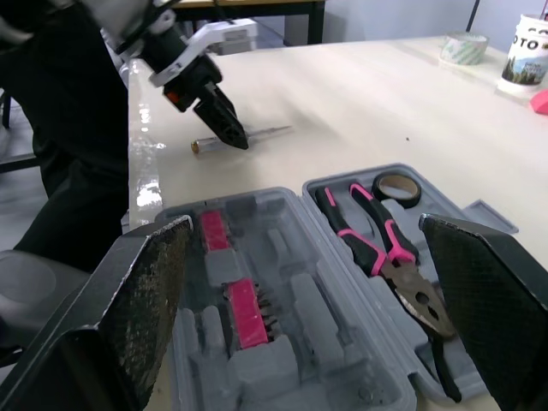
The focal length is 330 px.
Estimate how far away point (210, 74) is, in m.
0.332
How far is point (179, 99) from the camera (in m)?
0.347
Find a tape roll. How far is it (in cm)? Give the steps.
Position in the image: (465, 47)
Edge pixels: (445, 44), (484, 53)
Apparent size = sqrt((484 - 445)^2 + (53 - 44)^2) = 40 px
True size: about 7.0 cm
Distance = focal length * true size / apparent size = 330 * 7.0 / 40 = 57.8 cm
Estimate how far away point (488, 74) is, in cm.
58.1
